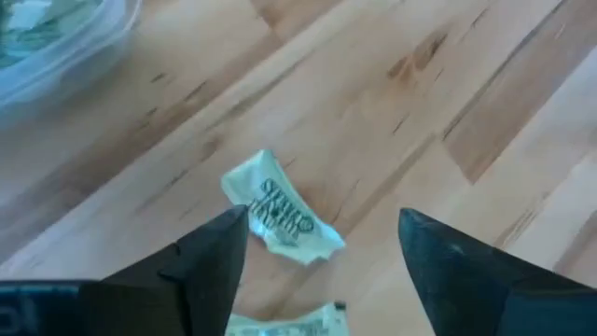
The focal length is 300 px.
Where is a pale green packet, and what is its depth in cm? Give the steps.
Position in the image: (299, 237)
Edge pixels: (240, 165), (316, 258)
Apparent span = √((316 - 240)² + (258 - 165)²) = 120 px
True span ≈ 5.9 cm
Distance = focal length × true span / apparent span = 300 × 5.9 / 120 = 14.8 cm
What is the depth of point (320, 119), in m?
0.15
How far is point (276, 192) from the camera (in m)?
0.14
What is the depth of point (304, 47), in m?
0.15
